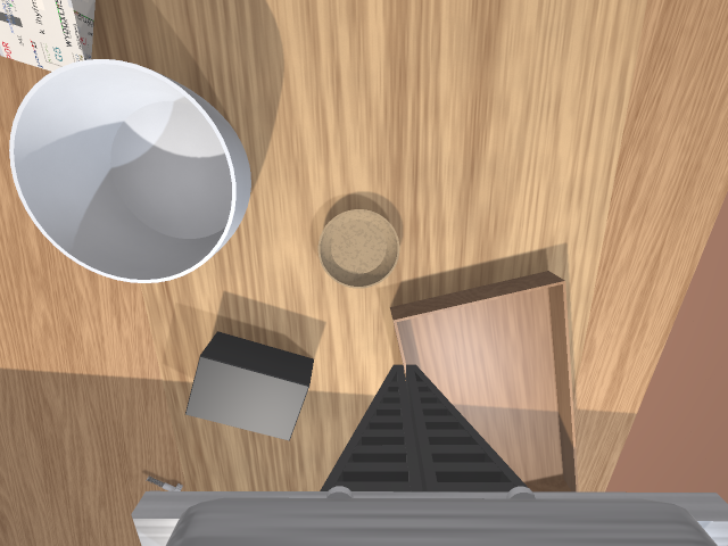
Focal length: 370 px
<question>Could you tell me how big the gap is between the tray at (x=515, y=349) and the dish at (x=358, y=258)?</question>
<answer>1.1 inches</answer>
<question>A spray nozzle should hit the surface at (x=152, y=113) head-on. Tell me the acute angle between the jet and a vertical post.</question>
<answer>0 degrees</answer>
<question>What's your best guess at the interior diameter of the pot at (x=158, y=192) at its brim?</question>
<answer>4.5 inches</answer>
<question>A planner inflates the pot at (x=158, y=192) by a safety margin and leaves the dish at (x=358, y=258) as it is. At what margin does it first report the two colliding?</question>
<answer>2.2 inches</answer>
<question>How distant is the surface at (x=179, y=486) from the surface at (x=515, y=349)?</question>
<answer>13.5 inches</answer>
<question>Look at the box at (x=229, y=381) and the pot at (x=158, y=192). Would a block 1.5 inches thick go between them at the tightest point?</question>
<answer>Yes</answer>
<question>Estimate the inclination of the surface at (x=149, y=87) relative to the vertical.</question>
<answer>10 degrees</answer>
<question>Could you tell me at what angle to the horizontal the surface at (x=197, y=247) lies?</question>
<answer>78 degrees</answer>
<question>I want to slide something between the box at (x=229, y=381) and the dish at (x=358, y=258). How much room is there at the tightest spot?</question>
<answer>3.0 inches</answer>
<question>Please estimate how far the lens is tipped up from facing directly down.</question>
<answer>18 degrees</answer>
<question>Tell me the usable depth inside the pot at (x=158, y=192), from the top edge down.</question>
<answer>2.7 inches</answer>
